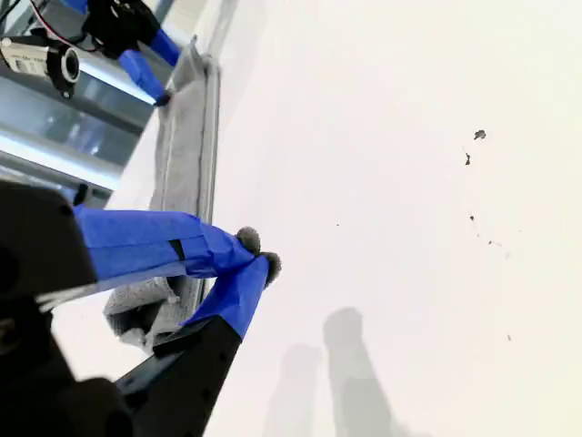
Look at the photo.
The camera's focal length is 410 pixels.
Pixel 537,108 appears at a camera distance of 4.5 inches.
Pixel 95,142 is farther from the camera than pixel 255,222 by 67.7 inches.
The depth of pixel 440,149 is 5.4 inches.
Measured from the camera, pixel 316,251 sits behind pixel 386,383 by 1.9 inches.
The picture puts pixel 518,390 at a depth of 3.9 inches.
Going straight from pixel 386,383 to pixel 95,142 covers 82.7 inches.
